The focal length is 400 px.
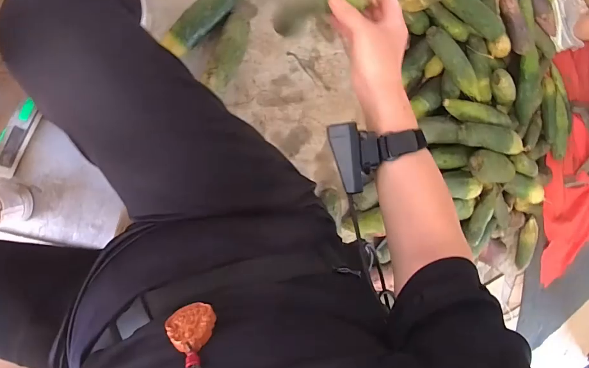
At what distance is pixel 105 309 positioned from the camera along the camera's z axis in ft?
1.03

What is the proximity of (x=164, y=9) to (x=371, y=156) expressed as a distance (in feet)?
1.65

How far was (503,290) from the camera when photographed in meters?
1.08

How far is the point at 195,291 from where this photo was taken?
30.4 centimetres

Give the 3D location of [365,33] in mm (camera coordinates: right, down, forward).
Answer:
(80, -152, 388)

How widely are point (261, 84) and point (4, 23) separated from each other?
0.52 m

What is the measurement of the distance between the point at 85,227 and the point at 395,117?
621 mm

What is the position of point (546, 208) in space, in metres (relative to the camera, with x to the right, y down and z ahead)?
(0.783, 0.105, 1.031)

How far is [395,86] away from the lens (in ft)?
1.27

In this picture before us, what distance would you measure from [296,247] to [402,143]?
0.468 ft

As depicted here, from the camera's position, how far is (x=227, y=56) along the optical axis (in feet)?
2.11

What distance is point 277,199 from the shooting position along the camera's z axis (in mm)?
411

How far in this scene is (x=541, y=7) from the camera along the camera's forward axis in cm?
76.4

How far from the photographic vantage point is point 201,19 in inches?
24.28

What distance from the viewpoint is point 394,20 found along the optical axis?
40.3cm

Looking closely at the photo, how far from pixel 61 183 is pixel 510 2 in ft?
3.33

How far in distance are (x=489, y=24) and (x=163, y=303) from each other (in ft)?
2.33

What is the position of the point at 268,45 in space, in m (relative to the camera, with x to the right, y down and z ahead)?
(-0.042, -0.255, 0.702)
